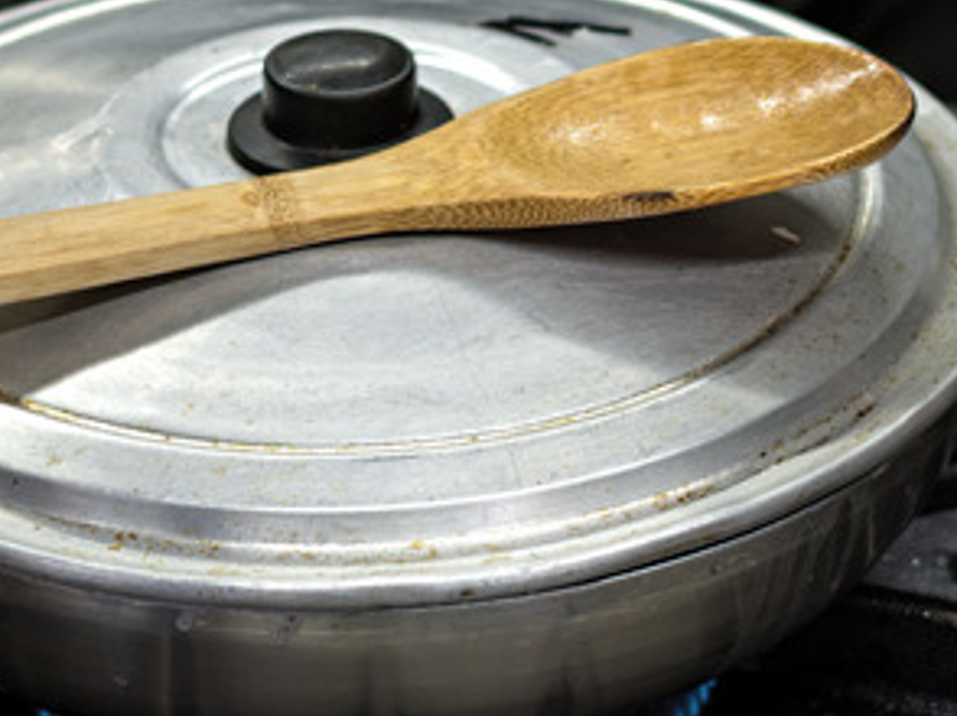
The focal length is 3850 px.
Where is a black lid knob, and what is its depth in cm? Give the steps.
Position in the image: (330, 102)
Opposite edges: (226, 131), (418, 76)
Size in the image = sqrt((418 - 226)**2 + (131 - 76)**2) = 200 px
Physical size ~ 4.7 cm
Distance = focal length * physical size / size in the image = 3850 * 4.7 / 200 = 90.5 cm
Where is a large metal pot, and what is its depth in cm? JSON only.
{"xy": [353, 379], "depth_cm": 84.6}
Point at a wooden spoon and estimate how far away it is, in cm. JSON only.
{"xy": [148, 235], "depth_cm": 86.4}
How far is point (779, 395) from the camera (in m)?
0.847
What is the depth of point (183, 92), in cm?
94.0
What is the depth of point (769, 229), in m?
0.897
